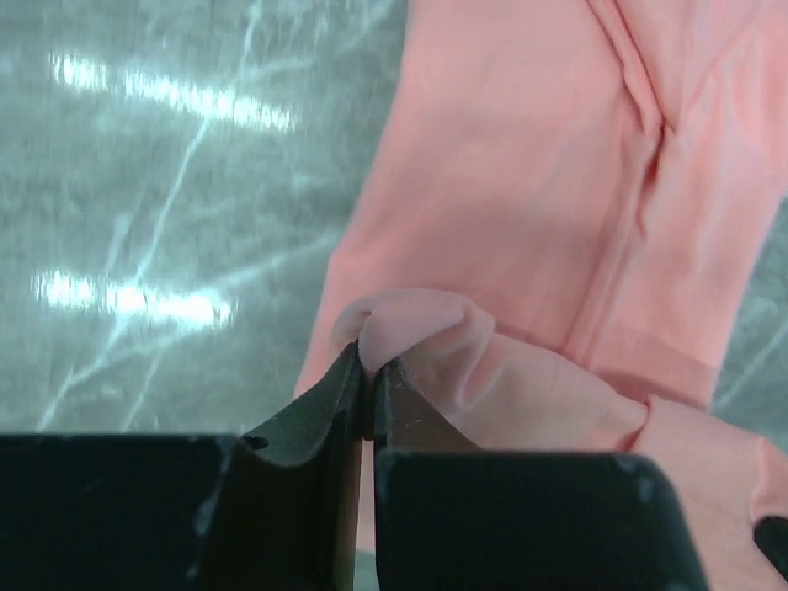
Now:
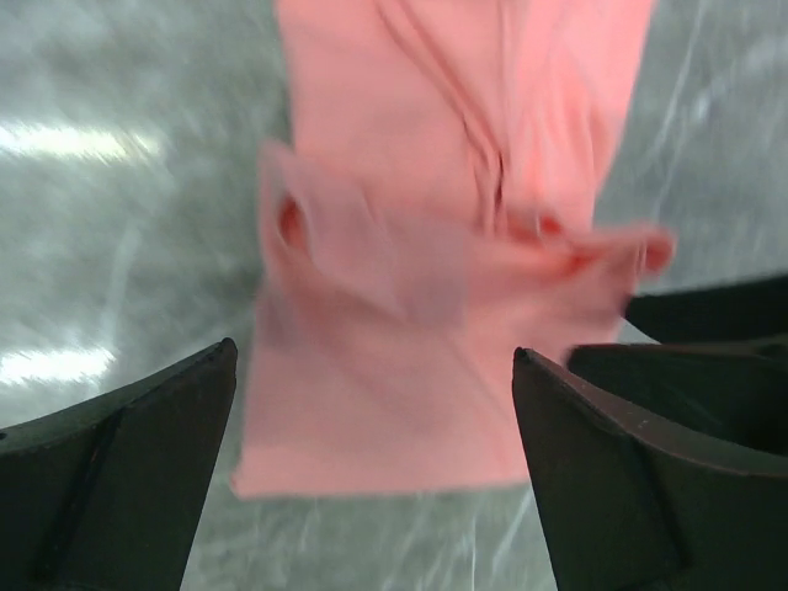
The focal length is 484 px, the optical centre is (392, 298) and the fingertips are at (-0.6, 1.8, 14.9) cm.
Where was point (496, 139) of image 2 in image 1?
[663, 99]
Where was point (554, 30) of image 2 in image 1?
out of view
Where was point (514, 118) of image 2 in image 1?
[693, 75]
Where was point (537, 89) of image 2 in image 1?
[732, 43]
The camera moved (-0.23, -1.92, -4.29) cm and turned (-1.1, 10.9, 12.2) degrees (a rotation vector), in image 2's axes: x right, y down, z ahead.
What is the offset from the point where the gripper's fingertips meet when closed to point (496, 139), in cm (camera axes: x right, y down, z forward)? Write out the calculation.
Match in image 1: (663, 99)
Lens distortion: small
Corrected for the turn = (663, 99) rotated by (1.1, -10.9, -12.2) degrees = (511, 63)
Parallax in y = 63 - 139 = -76 px
Pixels from centre = 63 - 298 = -235 px
Depth = (focal length * move down - pixels from centre * move ahead) / parallax = (484 * (-1.92) - (-235) * (-4.29)) / (-76) = (-929.28 - 1008.15) / (-76) = -1937.43 / (-76) = 25.5 cm
Right of the camera = (x - centre x) * depth / focal length = (496 - 392) * 25.5 / 484 = 5.5 cm
Down from the camera = (y - centre y) * depth / focal length = (139 - 298) * 25.5 / 484 = -8.4 cm
From the fingertips = (right, down, depth) - fingertips = (5.5, -8.4, 25.5) - (-0.6, 1.8, 14.9) = (6.1, -10.2, 10.6) cm
Between the fingers? no
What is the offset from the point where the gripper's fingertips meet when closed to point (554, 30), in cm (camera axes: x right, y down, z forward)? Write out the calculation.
Match in image 1: out of view, so can't triangulate
Depth ~ 26.3 cm
Right of the camera ~ 9.0 cm
Down from the camera ~ -14.8 cm
From the fingertips = (right, down, depth) - fingertips = (9.0, -14.8, 26.3) - (-0.6, 1.8, 14.9) = (9.6, -16.6, 11.4) cm
Between the fingers? no
